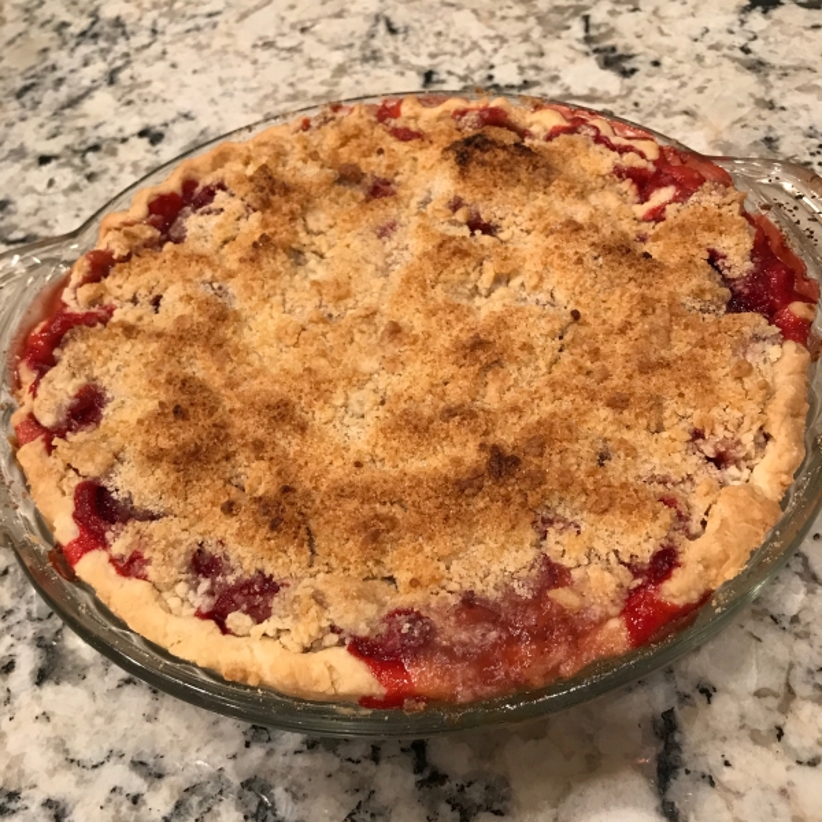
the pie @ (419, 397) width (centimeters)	24
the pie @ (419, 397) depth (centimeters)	39
